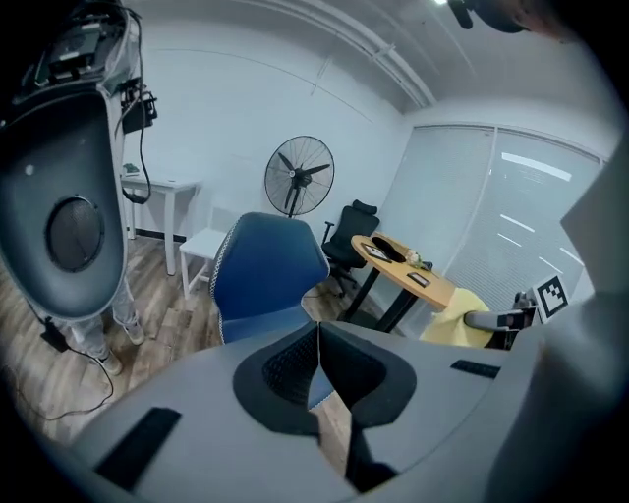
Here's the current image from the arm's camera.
**Question:** depth check: pixel (x=231, y=144) vs pixel (x=420, y=293), which is farther
**Answer:** pixel (x=231, y=144)

**Question:** depth check: the pedestal fan located at (x=298, y=177) vs pixel (x=333, y=296), which is farther
**Answer:** pixel (x=333, y=296)

**Question:** depth check: pixel (x=396, y=231) vs pixel (x=346, y=203), which is farther
**Answer:** pixel (x=346, y=203)

**Question:** Pixel (x=246, y=168) — depth?
**Answer:** 131 centimeters

**Question:** Where along the depth axis is pixel (x=423, y=151), counting from the camera?
**Answer:** 135 centimeters

